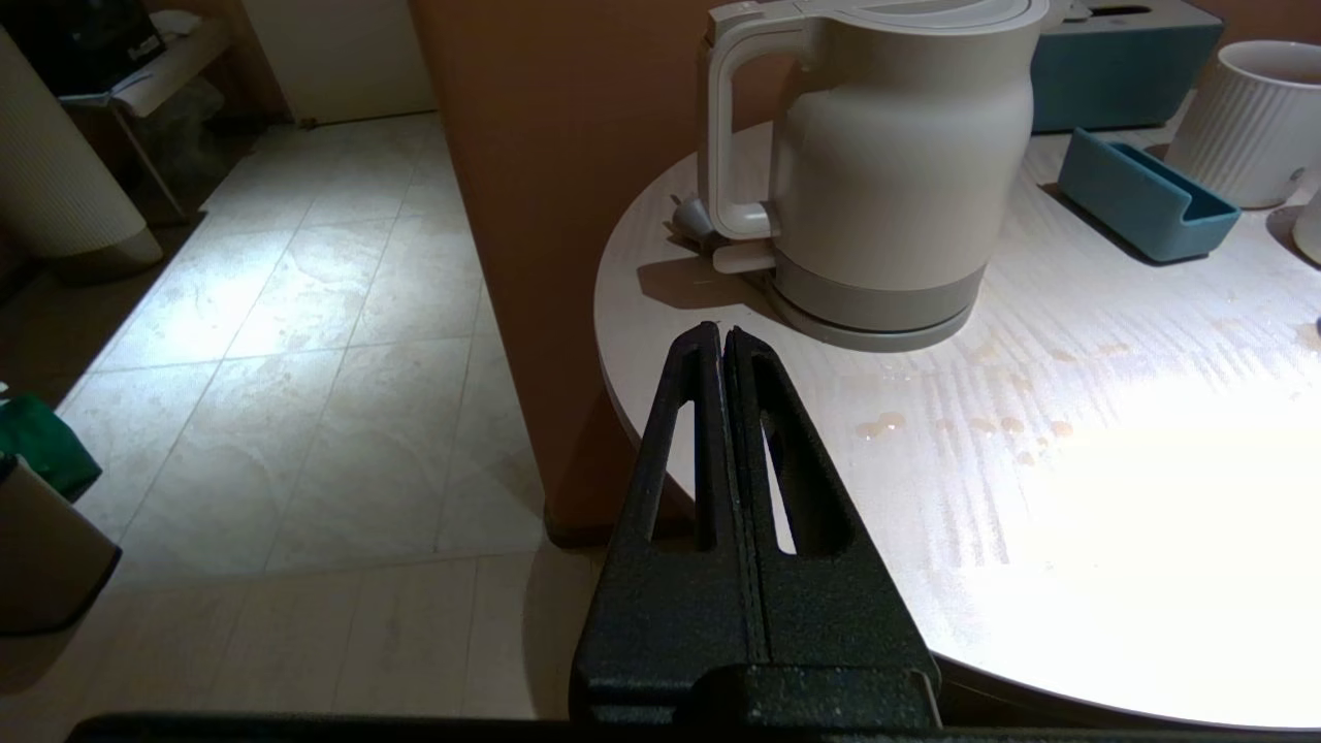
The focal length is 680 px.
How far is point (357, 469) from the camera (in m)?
0.92
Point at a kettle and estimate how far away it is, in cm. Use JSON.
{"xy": [889, 164], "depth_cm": 32.3}
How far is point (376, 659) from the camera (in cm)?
78.6
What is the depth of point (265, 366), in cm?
106.7
